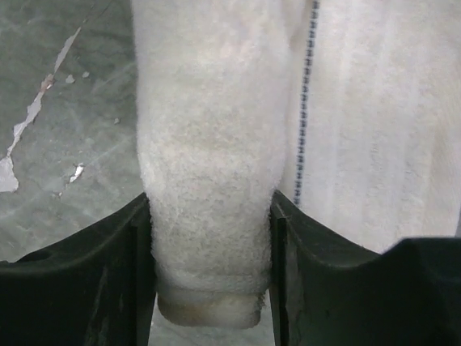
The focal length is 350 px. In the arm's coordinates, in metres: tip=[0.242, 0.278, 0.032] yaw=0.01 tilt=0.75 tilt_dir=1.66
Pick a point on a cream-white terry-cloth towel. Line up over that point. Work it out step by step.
Cream-white terry-cloth towel: pixel (325, 107)
Where the gripper would land: (214, 193)
Error right in the image ≈ 0.047 m
Error up in the image ≈ 0.037 m
Image right, in the arm's axes = (cos(yaw), sin(yaw)) = (cos(0.01), sin(0.01)) = (1.000, 0.010)
Image up, in the arm's axes = (-sin(yaw), cos(yaw)) = (-0.010, 1.000)
Move = error right * image right + error up * image up = 0.047 * (1.000, 0.010) + 0.037 * (-0.010, 1.000) = (0.047, 0.037) m
Goal = tip + move = (0.242, 0.278) + (0.047, 0.037) = (0.289, 0.315) m
Distance to move = sqrt(0.047^2 + 0.037^2) = 0.060 m
Lined up to begin with (within 0.02 m)? 0.060 >= 0.02, so no
